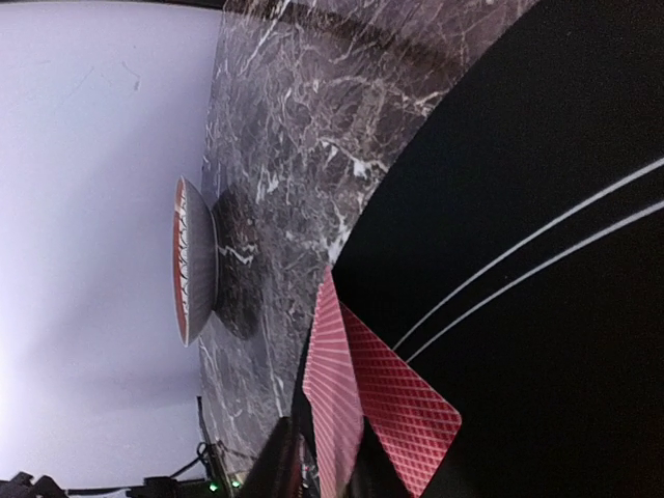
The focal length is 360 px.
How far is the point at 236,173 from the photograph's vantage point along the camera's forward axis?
303 millimetres

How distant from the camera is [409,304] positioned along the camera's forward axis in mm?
104

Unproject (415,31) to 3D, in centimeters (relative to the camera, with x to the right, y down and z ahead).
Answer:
(3.0, -7.1, 9.9)

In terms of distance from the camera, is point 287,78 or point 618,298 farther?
point 287,78

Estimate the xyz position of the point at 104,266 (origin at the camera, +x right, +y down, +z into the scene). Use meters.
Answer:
(-0.349, 0.026, 0.495)

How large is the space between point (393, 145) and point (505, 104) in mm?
46

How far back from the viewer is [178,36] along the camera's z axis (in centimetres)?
43.6

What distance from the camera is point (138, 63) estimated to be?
1.400 feet

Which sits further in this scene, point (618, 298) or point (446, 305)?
point (446, 305)

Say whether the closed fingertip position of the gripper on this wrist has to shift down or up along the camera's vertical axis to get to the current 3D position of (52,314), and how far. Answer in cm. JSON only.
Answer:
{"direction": "down", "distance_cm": 5.8}

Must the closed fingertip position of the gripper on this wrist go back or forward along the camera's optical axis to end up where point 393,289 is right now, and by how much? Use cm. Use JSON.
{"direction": "forward", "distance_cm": 1.8}

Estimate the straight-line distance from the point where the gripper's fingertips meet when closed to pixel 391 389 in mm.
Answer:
28

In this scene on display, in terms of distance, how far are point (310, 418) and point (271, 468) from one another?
9.6 centimetres

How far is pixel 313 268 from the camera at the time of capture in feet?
0.548

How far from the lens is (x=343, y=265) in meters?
0.138

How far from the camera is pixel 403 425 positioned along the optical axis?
0.340 ft

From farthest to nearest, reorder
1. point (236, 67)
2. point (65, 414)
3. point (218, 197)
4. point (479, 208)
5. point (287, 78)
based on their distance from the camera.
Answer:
point (65, 414) > point (218, 197) > point (236, 67) > point (287, 78) > point (479, 208)

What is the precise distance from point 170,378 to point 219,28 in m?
0.613

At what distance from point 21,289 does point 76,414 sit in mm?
281

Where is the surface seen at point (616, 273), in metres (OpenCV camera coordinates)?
(0.055, 0.004, 0.050)

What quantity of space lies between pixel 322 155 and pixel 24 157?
0.511 meters

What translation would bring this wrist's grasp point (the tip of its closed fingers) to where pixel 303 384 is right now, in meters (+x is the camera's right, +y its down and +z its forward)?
(-0.010, 0.018, 0.082)

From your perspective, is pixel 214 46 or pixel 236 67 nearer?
pixel 236 67

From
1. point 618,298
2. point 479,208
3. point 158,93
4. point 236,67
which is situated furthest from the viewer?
point 158,93

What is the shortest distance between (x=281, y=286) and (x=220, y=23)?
42.5 cm

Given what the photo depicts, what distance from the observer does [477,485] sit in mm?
76

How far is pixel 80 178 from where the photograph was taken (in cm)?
44.1
